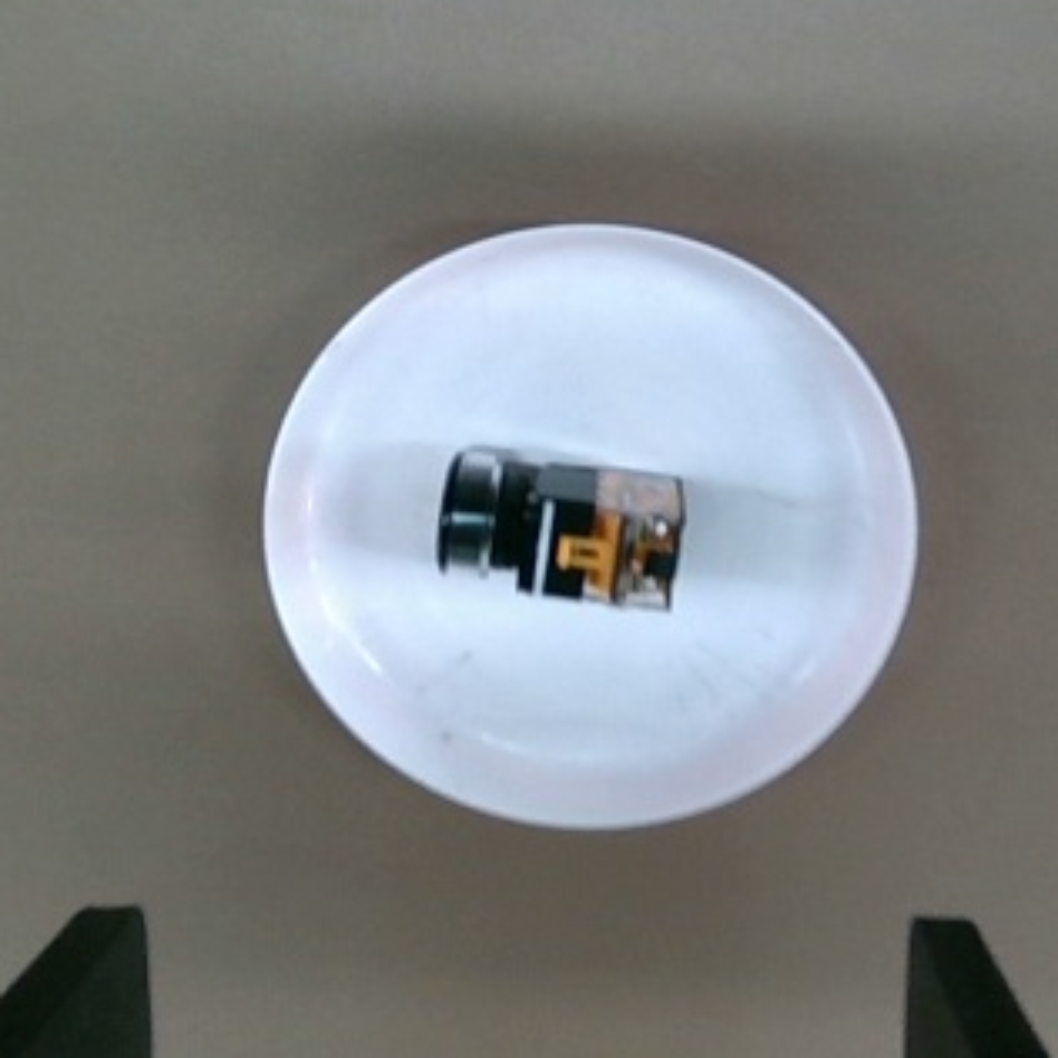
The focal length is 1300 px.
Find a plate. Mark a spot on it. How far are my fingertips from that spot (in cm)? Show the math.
Where the fingertips would meet: pixel (539, 949), depth ≈ 16.4 cm
Plate: pixel (584, 346), depth ≈ 36.6 cm
Forward = object depth - fingertip depth = 36.6 - 16.4 = 20.2 cm
Right of the fingertips ≈ -0.1 cm
Down from the fingertips ≈ -9.7 cm
Straight-line distance = √(forward² + right² + down²) = √(20.2² + (-0.1)² + (-9.7)²) = 22.4 cm
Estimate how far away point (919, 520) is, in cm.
38.6
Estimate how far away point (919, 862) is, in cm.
42.4
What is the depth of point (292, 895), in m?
0.426
